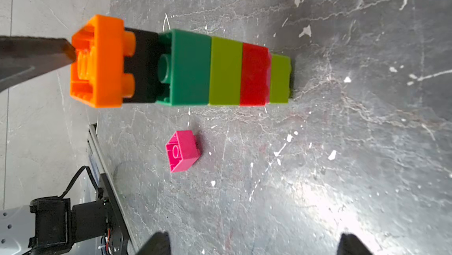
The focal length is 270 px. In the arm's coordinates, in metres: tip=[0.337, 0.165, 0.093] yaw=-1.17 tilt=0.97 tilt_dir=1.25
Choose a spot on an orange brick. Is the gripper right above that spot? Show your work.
Orange brick: pixel (98, 60)
Where the gripper would land: (368, 202)
Error right in the image ≈ -0.038 m
Error up in the image ≈ 0.062 m
Image right, in the arm's axes = (cos(yaw), sin(yaw)) = (cos(-1.17), sin(-1.17)) = (0.390, -0.921)
Image up, in the arm's axes = (-sin(yaw), cos(yaw)) = (0.921, 0.390)
Move = error right · image right + error up · image up = -0.038 · (0.390, -0.921) + 0.062 · (0.921, 0.390) = (0.042, 0.059) m
Target = tip + move = (0.337, 0.165) + (0.042, 0.059) = (0.379, 0.224) m
Length of the move = √(0.042² + 0.059²) = 0.072 m
Lined up (within 0.02 m)? 0.072 ≥ 0.02, so no
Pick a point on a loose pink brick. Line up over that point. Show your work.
Loose pink brick: pixel (182, 151)
Where the gripper would land: (368, 202)
Error right in the image ≈ -0.185 m
Error up in the image ≈ 0.014 m
Image right, in the arm's axes = (cos(yaw), sin(yaw)) = (cos(-1.17), sin(-1.17)) = (0.390, -0.921)
Image up, in the arm's axes = (-sin(yaw), cos(yaw)) = (0.921, 0.390)
Move = error right · image right + error up · image up = -0.185 · (0.390, -0.921) + 0.014 · (0.921, 0.390) = (-0.059, 0.176) m
Target = tip + move = (0.337, 0.165) + (-0.059, 0.176) = (0.278, 0.341) m
Length of the move = √((-0.059)² + 0.176²) = 0.186 m
Lined up to begin with (within 0.02 m)? 0.186 ≥ 0.02, so no
